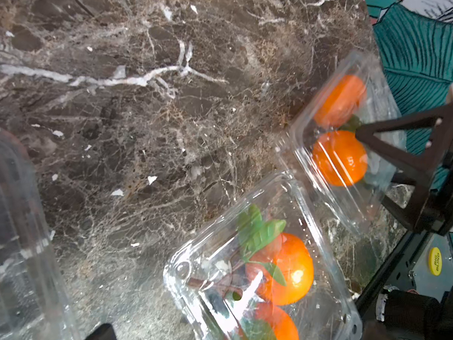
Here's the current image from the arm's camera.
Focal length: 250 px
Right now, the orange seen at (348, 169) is 22 cm from the gripper tips.
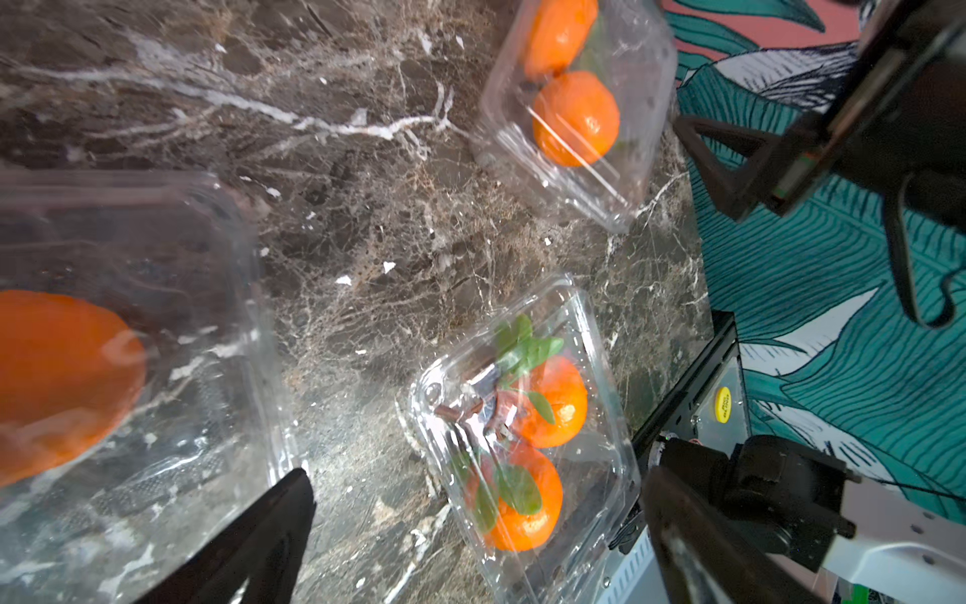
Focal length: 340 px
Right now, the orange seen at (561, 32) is 26 cm from the gripper tips.
